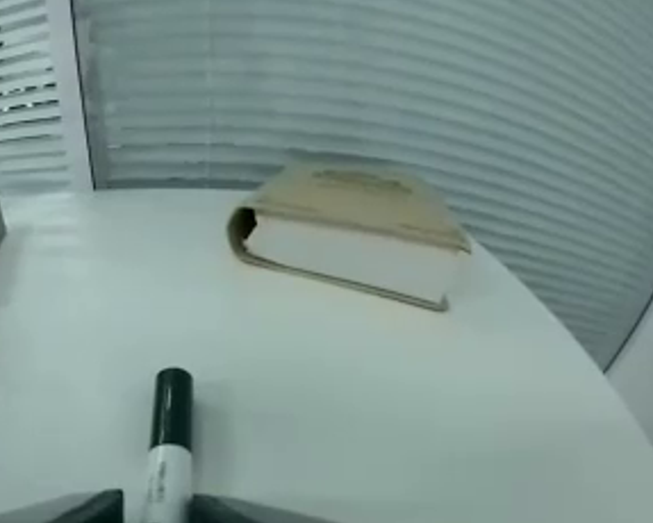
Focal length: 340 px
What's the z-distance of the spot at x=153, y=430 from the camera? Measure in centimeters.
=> Roughly 10.7 centimeters.
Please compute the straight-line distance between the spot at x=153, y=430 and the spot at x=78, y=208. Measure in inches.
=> Roughly 13.4 inches.
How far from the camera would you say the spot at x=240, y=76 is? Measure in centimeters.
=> Roughly 40.7 centimeters.
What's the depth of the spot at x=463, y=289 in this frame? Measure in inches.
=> Roughly 11.6 inches.
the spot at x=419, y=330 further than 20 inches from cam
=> No.
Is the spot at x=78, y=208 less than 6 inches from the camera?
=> No.
